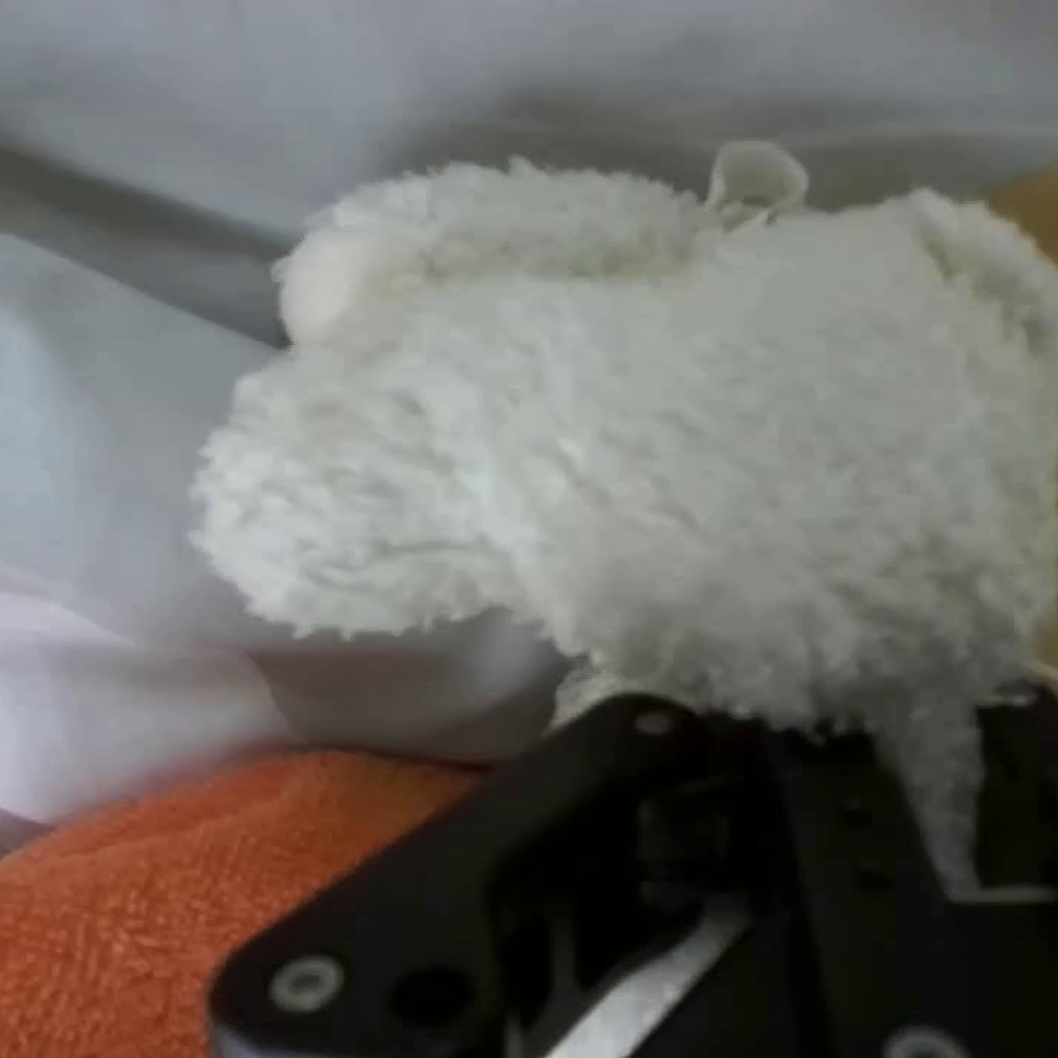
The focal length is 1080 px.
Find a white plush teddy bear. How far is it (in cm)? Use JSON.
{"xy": [647, 416], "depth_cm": 12.2}
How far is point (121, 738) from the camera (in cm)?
18.2
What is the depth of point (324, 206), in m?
0.163
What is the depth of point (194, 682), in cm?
18.0
